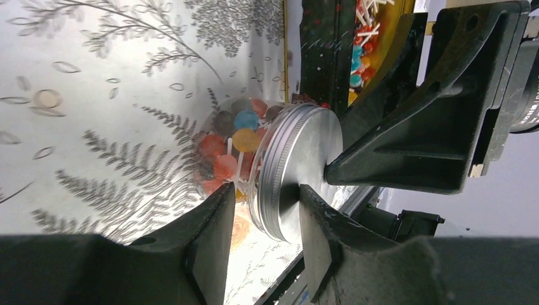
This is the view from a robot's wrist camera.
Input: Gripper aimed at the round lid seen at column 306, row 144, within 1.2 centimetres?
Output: no
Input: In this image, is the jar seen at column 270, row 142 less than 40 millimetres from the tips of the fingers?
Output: yes
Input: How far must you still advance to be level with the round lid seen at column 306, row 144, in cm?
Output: 1.3 centimetres
